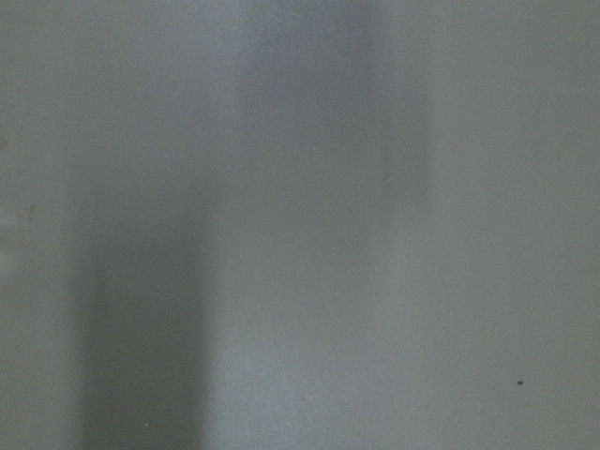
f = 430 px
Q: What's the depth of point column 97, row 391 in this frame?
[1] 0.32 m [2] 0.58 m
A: 1
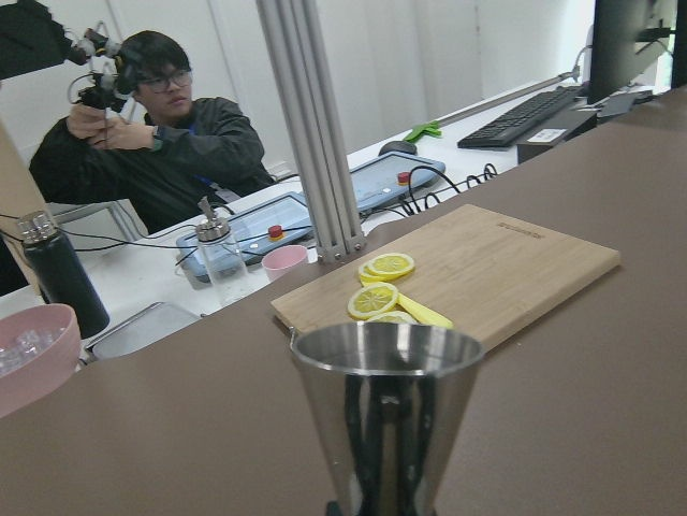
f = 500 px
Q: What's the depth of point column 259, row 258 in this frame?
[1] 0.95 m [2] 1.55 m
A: 1
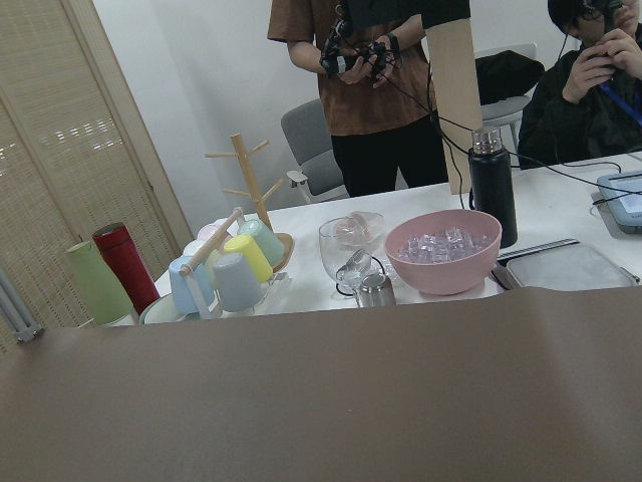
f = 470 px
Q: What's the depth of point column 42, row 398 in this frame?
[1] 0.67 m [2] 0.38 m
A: 1
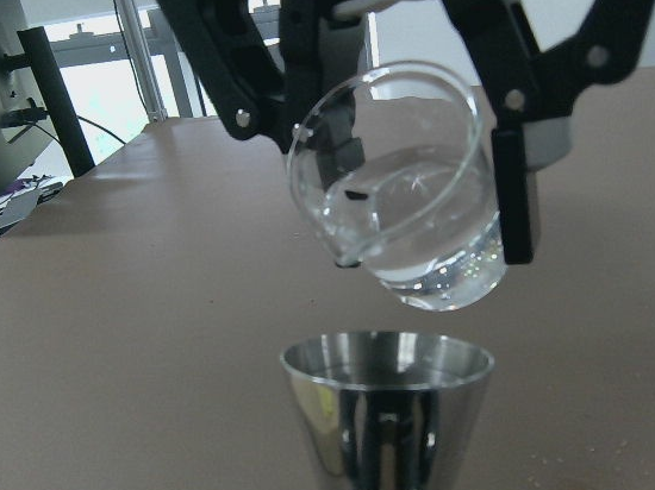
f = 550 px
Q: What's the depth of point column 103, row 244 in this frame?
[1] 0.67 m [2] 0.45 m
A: 1
